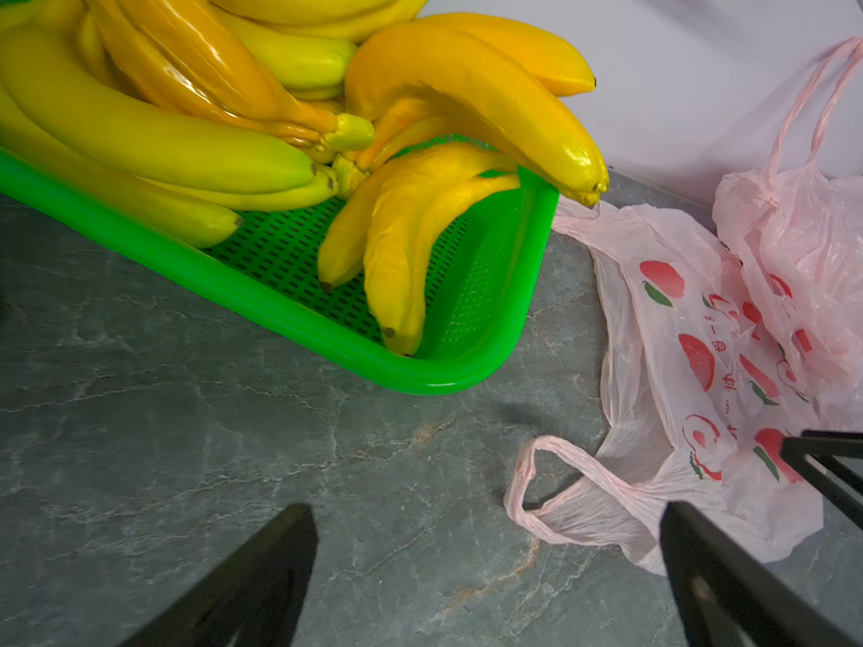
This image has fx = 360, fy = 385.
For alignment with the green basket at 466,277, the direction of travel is left.
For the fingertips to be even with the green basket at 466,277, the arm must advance 24.0 cm.
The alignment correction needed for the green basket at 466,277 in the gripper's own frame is 1.1 cm left and 2.6 cm down.
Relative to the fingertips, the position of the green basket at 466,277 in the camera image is higher.
